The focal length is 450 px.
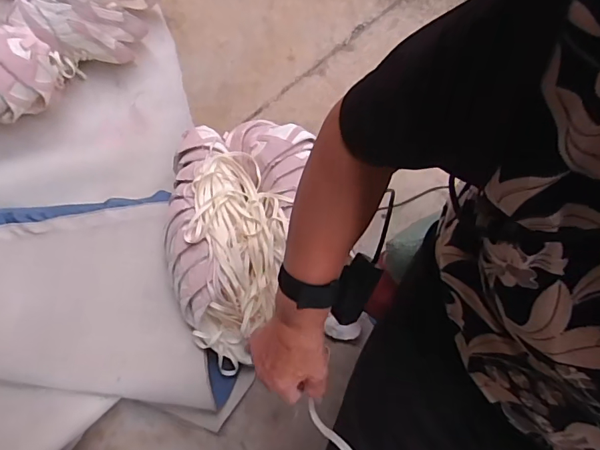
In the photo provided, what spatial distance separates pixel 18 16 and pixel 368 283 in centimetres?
91.5

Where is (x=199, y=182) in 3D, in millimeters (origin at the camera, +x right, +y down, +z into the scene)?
(-175, -74, 786)

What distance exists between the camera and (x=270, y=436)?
31.63 inches

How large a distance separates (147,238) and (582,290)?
770 millimetres

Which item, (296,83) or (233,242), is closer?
(233,242)

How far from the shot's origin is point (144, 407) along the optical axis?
817 mm

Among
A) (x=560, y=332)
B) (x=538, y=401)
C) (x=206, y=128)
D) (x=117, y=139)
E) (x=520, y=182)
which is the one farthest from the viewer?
(x=117, y=139)

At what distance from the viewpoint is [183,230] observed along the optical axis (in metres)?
0.771

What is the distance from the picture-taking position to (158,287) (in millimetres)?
836

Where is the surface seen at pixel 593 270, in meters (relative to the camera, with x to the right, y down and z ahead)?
(0.164, 0.025, 0.252)

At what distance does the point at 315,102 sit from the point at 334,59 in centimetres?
12.3

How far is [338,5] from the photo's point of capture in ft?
3.539

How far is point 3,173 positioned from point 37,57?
249mm

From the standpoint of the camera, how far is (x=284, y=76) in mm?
1039

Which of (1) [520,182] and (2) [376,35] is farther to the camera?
(2) [376,35]

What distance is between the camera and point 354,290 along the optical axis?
43.4cm

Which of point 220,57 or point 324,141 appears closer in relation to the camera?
point 324,141

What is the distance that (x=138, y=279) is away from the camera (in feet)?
2.741

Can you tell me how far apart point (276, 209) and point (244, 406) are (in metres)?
0.357

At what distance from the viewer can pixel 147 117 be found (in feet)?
3.377

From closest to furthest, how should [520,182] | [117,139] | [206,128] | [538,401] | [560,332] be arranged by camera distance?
[520,182], [560,332], [538,401], [206,128], [117,139]

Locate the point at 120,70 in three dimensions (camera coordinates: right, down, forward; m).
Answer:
(-0.405, -0.349, 1.018)

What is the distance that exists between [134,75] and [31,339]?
1.954 feet
